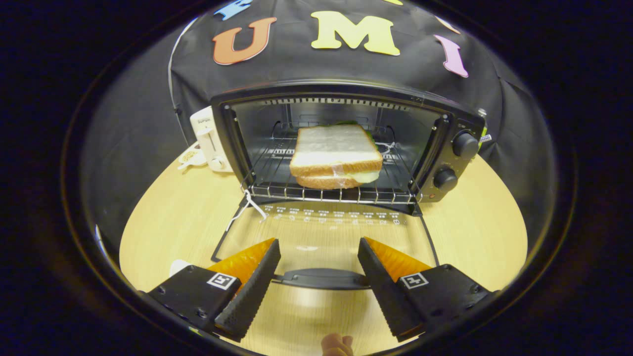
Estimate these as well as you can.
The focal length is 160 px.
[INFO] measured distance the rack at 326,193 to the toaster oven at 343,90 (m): 0.125
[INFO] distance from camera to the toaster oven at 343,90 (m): 0.114
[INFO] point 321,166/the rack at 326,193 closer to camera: point 321,166
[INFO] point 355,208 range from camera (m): 0.229
